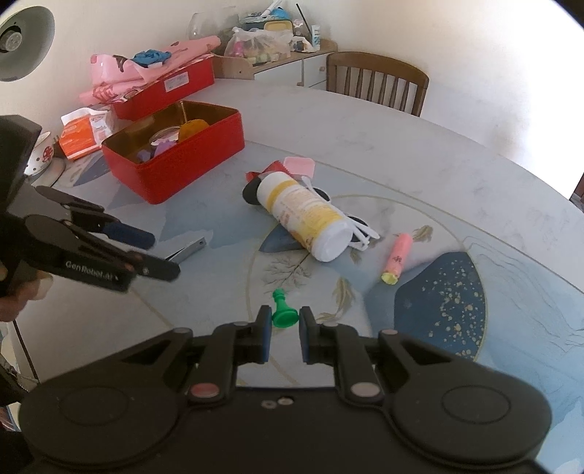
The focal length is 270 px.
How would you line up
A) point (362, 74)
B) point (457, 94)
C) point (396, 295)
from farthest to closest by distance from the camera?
point (362, 74)
point (457, 94)
point (396, 295)

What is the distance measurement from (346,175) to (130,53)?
807 millimetres

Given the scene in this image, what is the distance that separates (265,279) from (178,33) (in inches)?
37.50

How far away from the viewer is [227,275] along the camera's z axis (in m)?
0.257

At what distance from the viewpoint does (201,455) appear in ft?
0.120

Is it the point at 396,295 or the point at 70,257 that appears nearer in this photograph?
the point at 70,257

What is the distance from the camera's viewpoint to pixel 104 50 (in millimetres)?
509

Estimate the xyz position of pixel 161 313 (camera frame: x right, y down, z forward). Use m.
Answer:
(-0.117, 0.060, 0.232)

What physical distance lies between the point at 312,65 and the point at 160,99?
0.644m

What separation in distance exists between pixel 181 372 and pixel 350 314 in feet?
0.590

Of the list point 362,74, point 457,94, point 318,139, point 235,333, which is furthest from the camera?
point 362,74

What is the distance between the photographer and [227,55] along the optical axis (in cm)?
70.6

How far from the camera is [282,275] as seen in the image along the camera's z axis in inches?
10.09

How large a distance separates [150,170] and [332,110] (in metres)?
0.386

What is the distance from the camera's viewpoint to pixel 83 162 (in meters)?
0.451

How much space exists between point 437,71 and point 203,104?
0.990 m

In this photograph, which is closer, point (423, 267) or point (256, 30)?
point (423, 267)

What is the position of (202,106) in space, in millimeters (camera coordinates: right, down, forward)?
(-148, -252, 418)

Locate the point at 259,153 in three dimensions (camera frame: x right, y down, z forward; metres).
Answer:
(-0.041, -0.146, 0.399)

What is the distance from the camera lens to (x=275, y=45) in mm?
721

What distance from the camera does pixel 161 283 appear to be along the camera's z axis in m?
0.252

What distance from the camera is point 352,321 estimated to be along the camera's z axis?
223 millimetres

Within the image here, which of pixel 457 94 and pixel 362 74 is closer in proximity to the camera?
pixel 457 94
